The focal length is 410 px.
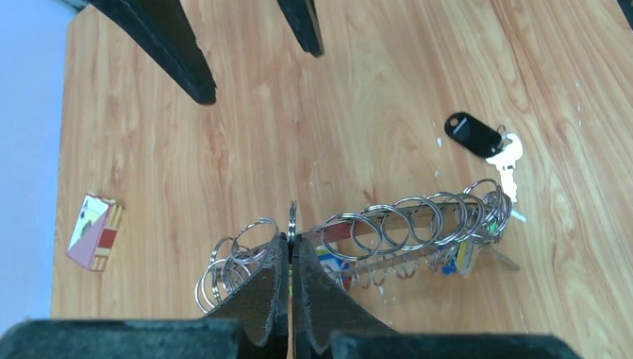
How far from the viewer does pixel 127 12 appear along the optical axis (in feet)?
0.41

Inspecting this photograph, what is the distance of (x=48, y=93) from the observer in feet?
2.19

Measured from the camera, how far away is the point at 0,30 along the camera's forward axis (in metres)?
0.63

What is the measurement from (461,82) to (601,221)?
0.14 metres

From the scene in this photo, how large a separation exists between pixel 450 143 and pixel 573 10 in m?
0.12

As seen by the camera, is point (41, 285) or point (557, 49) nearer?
point (557, 49)

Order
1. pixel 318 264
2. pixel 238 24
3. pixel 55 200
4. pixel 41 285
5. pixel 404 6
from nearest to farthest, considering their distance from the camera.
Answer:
pixel 318 264 < pixel 404 6 < pixel 238 24 < pixel 41 285 < pixel 55 200

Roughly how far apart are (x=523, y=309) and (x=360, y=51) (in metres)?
0.26

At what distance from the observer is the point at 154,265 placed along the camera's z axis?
46.4 cm

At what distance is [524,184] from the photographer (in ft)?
0.96

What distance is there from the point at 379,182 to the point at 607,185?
155 millimetres

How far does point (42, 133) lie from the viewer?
2.086 feet

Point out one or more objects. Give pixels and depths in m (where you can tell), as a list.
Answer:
- black tag [475,136]: 0.314 m
- keyring [403,225]

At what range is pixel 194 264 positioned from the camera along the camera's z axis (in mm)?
432

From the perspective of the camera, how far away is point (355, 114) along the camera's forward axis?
37.7 cm

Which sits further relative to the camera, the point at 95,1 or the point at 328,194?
the point at 328,194

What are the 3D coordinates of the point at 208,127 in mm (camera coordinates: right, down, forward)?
(-127, -61, 474)

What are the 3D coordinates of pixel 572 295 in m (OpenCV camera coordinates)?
(0.162, 0.074, 0.262)
